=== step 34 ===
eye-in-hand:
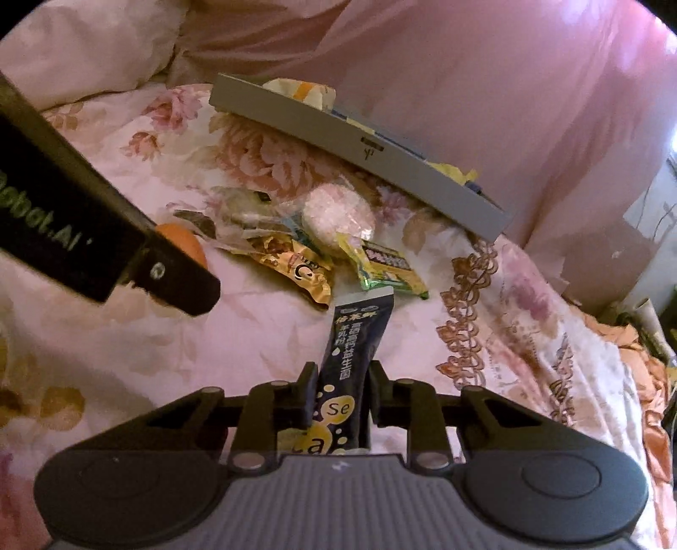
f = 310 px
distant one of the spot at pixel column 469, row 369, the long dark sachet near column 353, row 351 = spot at pixel column 469, row 369
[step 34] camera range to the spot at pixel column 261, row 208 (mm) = 252
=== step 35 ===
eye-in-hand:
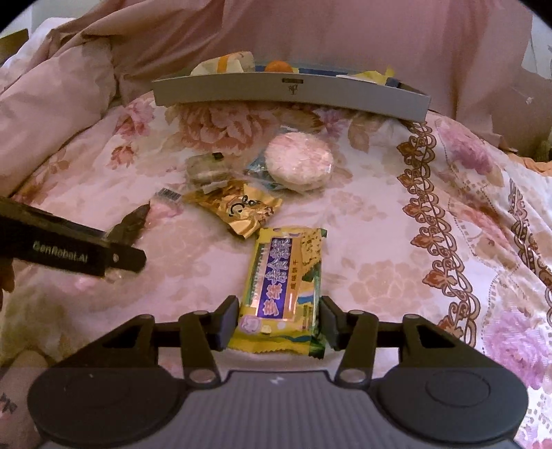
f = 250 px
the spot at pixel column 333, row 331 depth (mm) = 99
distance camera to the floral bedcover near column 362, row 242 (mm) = 216
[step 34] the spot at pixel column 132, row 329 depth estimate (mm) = 150
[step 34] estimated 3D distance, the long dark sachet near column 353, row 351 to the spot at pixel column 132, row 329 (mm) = 125
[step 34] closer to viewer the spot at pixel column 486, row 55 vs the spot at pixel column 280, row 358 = spot at pixel column 280, row 358
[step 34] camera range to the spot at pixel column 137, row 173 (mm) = 246
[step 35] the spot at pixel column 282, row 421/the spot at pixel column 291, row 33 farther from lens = spot at pixel column 291, row 33
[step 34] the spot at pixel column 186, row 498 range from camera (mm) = 41
